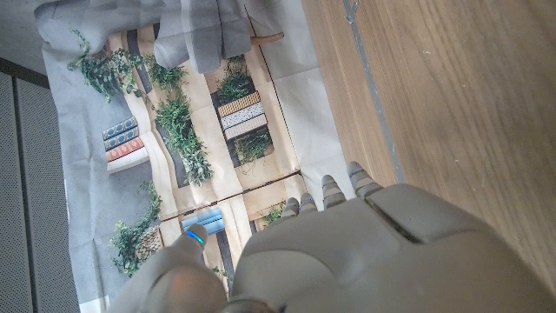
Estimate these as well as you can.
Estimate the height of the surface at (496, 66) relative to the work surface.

0.0 cm

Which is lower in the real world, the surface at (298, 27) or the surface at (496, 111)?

the surface at (496, 111)

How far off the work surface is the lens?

11.6 cm

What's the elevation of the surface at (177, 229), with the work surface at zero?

50.3 cm

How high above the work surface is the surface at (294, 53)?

5.7 cm

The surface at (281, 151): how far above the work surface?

15.8 cm

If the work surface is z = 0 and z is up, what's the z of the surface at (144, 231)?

59.0 cm

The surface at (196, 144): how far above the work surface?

38.7 cm

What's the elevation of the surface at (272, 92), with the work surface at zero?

14.3 cm

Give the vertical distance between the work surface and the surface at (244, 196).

29.2 cm

